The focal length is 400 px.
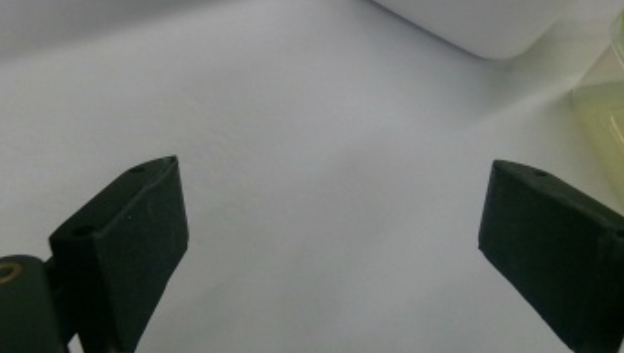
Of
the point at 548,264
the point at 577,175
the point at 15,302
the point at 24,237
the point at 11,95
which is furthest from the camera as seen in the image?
the point at 577,175

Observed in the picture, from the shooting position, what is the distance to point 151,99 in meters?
0.18

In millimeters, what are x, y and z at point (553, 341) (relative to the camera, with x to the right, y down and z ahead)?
(101, 69, 163)

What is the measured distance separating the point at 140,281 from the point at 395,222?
0.12 meters

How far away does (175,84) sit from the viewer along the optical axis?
0.18 meters

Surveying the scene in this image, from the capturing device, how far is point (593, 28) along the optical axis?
0.25m

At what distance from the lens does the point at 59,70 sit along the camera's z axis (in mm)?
178

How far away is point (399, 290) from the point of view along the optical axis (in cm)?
16.1

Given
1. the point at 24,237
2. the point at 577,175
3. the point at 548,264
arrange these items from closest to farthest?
the point at 548,264, the point at 24,237, the point at 577,175

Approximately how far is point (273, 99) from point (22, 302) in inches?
5.70

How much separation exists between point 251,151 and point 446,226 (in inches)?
3.67

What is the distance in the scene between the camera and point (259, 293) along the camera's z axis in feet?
0.50

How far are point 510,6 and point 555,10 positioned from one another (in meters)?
0.02

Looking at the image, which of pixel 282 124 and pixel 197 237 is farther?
pixel 282 124

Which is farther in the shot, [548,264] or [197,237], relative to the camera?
[197,237]

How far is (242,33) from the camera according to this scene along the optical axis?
0.669 ft

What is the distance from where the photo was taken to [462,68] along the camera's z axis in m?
0.22

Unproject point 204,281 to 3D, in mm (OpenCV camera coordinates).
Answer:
(-41, 40, 150)

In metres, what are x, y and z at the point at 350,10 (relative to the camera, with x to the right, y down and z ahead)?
(0.021, -0.093, 0.223)

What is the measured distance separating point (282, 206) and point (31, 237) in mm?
97

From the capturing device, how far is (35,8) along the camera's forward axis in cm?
19.0

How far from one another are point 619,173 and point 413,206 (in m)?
0.11

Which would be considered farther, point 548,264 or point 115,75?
point 115,75
